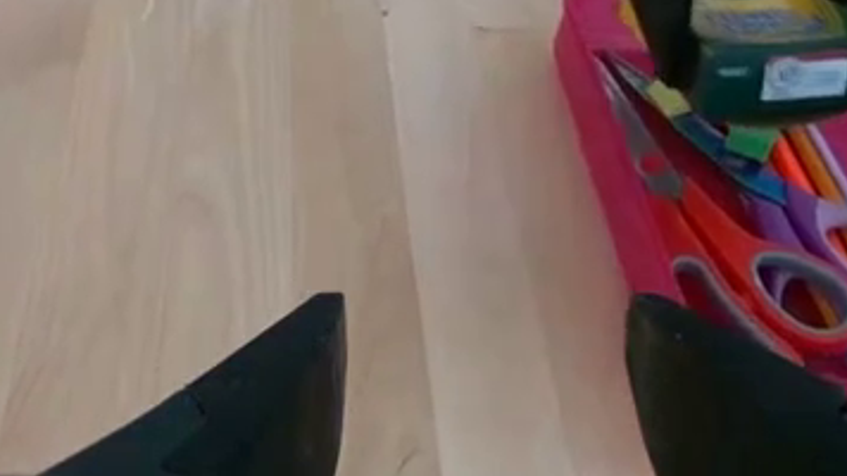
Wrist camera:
Prompt: Along the tool's pointing axis, how far past the tip is the scissors at (726, 258)? A rough figure will do.
Response: 18 cm

Prompt: sideways offset the scissors at (726, 258) vs gripper
A rough figure will do.
Response: 12 cm to the right

